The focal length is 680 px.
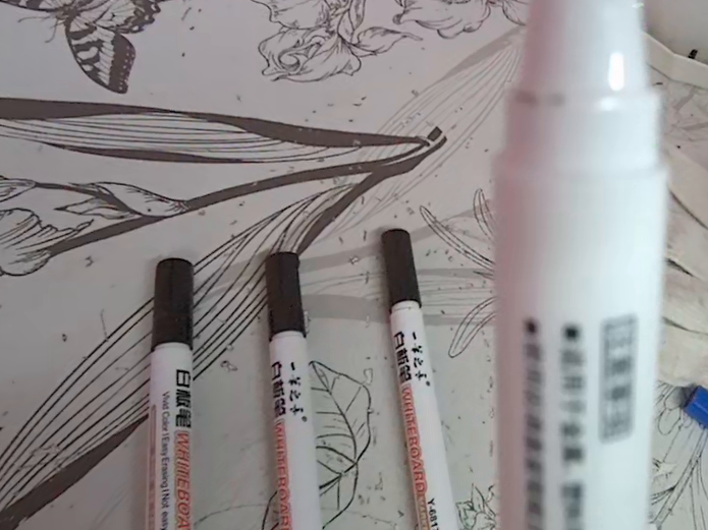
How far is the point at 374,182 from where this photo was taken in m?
0.34

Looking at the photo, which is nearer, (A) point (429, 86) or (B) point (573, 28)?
(B) point (573, 28)

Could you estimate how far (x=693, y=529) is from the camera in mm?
260

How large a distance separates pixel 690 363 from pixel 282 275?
0.18 m

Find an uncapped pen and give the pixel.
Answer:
(579, 293)

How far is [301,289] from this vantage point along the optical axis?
310mm

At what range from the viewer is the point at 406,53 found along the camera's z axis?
0.38 meters

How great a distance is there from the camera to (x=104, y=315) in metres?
0.30

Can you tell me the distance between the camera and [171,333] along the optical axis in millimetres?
287

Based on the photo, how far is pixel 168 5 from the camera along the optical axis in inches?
14.88

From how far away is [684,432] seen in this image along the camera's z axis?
0.28m

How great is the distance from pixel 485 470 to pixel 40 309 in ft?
0.57

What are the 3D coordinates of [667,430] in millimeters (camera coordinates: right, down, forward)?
(137, 70, 280)

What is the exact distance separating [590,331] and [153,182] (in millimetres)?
300

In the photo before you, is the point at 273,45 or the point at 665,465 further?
the point at 273,45

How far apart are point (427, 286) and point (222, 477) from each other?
106mm

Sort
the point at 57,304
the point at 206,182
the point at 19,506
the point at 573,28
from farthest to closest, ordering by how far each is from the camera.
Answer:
the point at 206,182, the point at 57,304, the point at 19,506, the point at 573,28

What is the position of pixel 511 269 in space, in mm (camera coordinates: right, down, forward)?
(12, 0, 50)
